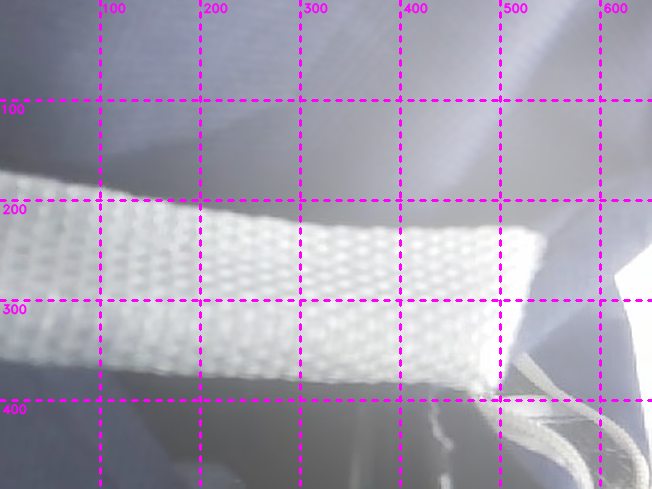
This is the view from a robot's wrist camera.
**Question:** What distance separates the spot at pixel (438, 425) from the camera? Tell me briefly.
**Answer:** Around 9.2 cm.

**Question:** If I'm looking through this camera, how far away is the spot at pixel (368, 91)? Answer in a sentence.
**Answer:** That's 10.7 cm.

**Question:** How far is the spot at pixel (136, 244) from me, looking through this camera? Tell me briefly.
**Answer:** Roughly 9.2 cm from the viewpoint.

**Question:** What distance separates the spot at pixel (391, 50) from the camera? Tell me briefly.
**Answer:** Estimated at 10.6 cm.

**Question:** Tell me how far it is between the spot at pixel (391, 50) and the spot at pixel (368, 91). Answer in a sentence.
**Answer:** I'd say 0.7 cm.

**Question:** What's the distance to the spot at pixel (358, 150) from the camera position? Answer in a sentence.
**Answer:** It's roughly 10.7 cm from the lens.

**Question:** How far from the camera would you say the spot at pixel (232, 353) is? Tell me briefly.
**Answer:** Depth: 9.4 cm.

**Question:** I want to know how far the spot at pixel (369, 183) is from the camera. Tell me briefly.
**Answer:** Around 10.7 cm.

